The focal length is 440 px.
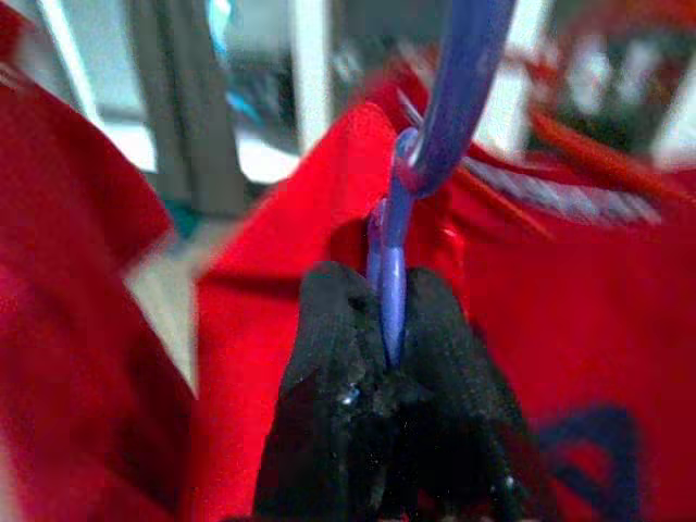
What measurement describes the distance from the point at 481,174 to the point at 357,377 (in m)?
0.18

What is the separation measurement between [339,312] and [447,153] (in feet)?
0.10

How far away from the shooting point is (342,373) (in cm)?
6.0

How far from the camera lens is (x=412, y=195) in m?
0.07

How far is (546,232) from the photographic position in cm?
22.3

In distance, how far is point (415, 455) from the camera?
0.06 meters

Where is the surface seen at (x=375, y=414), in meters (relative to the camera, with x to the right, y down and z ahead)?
(0.004, 0.022, 0.060)

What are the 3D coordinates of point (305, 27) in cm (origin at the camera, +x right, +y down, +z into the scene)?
(-7.7, -40.4, 77.7)

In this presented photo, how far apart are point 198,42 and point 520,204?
95.9 centimetres

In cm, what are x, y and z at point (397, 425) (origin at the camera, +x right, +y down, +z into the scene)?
(0.7, 2.4, 6.2)

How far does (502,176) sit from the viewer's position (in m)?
0.22

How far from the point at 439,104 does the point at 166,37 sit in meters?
1.10

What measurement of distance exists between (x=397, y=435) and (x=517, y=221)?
18.5cm

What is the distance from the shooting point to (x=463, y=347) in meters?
0.07

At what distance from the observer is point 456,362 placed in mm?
64

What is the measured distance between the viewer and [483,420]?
57 mm

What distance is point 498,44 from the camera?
5.3 centimetres

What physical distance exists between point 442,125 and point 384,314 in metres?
0.03

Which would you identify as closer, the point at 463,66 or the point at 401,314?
the point at 463,66
